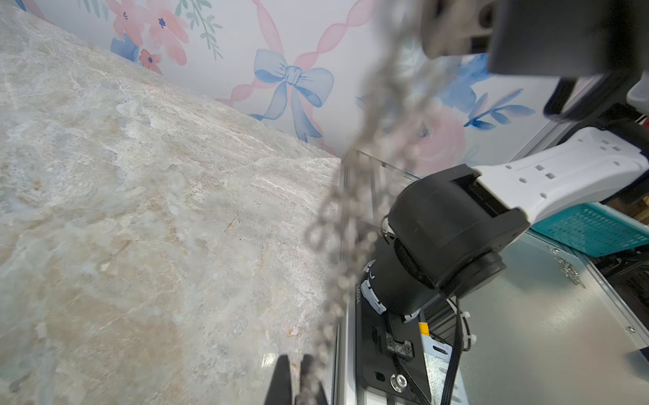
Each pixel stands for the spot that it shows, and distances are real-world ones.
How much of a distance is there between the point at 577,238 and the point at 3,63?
1.006 metres

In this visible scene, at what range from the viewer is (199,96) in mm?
432

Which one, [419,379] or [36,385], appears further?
[419,379]

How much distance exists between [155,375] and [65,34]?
515 mm

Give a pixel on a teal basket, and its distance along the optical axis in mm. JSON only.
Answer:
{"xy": [598, 228], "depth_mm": 592}

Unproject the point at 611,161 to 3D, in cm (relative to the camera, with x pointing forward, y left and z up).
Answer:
(28.2, -26.5, 3.5)

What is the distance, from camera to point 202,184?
30.4cm

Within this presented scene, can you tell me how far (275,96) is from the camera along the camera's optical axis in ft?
1.598

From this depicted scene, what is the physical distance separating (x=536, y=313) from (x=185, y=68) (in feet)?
2.215

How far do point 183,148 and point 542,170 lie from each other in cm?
38.3

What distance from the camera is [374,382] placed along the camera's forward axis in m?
0.225

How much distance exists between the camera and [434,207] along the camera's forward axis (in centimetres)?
21.9

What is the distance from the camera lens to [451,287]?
222 mm

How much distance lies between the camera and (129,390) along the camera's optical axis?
6.12 inches

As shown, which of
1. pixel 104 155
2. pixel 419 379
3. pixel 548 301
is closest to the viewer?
pixel 419 379

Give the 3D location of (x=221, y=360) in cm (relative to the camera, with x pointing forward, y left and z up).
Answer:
(19.1, 7.9, -11.3)

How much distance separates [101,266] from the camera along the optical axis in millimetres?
196

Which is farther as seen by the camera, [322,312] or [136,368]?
[322,312]

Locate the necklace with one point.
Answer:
[339,280]
